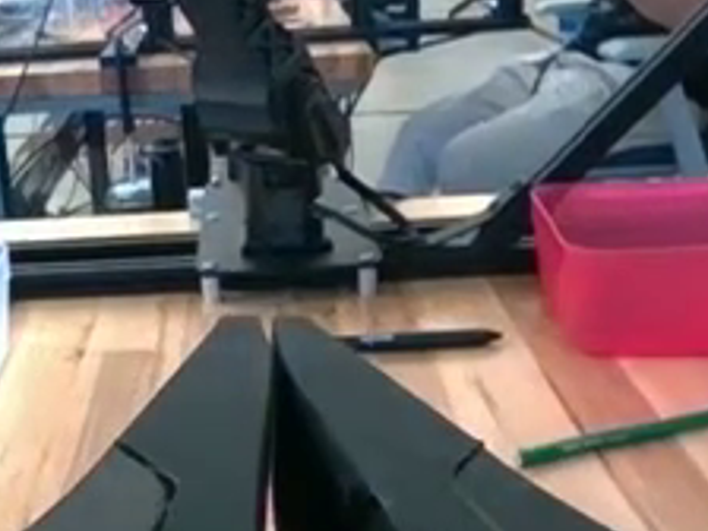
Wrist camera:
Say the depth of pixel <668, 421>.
55 cm
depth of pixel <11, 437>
54 cm
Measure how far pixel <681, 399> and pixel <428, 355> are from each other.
14 cm
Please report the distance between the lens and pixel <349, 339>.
64 cm
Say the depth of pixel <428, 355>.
63 cm
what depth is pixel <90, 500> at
7 cm
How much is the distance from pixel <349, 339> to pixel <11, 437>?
21 cm
